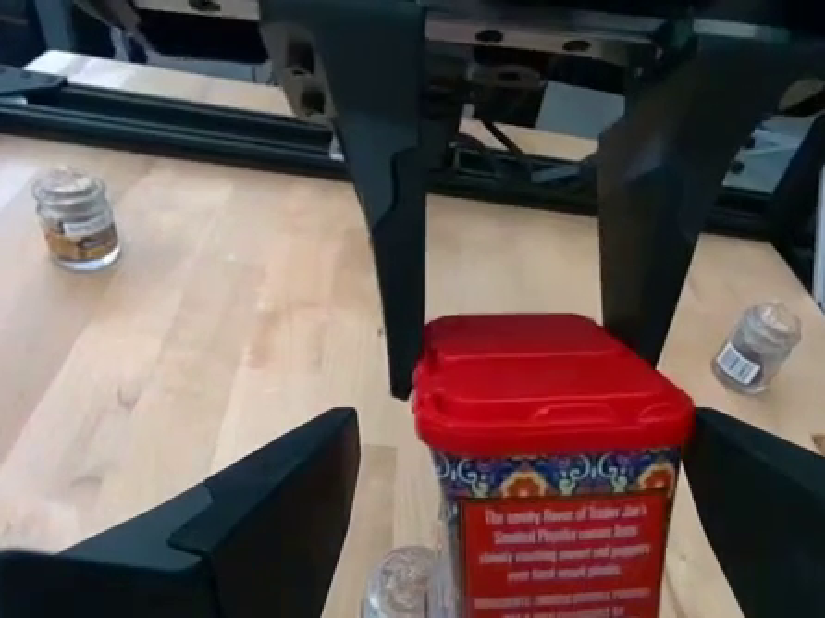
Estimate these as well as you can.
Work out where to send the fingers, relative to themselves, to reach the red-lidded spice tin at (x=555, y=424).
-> Right by 0.004 m / up by 0.011 m / back by 0.014 m.
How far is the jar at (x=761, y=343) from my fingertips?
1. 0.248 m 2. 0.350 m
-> 2
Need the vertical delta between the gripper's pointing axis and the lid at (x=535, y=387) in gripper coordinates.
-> Up by 0.013 m.
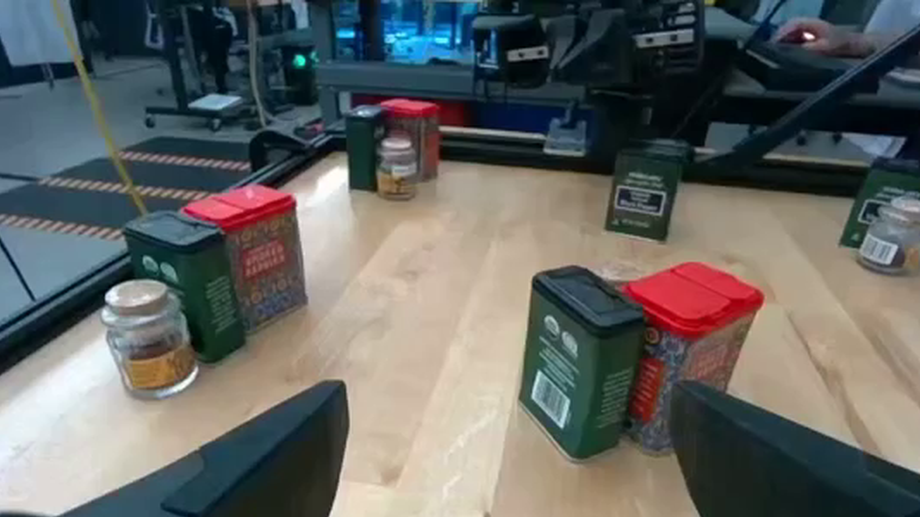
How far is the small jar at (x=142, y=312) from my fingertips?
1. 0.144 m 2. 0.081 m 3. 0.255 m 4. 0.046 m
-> 3
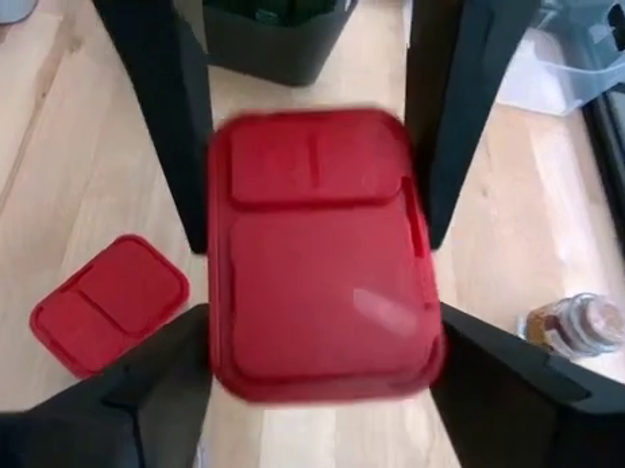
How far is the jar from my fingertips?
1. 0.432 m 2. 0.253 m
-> 2
